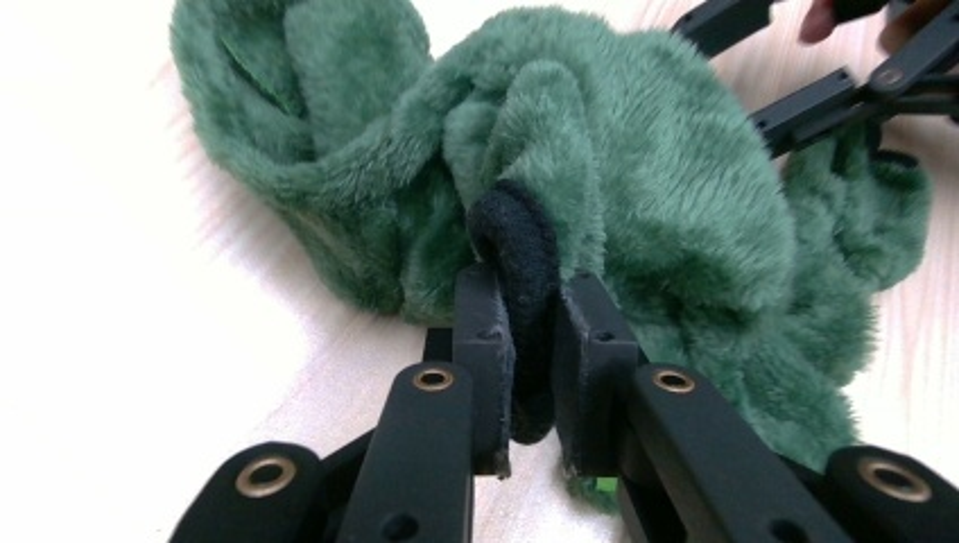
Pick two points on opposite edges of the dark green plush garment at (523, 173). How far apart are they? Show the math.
Real size ≈ 22.6 cm
Endpoints: (174, 51), (870, 295)
Size in pixels = sqrt((870 - 174)^2 + (295 - 51)^2) = 738 px
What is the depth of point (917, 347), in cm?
19.7
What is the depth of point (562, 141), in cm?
9.4
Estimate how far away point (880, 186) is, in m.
0.201
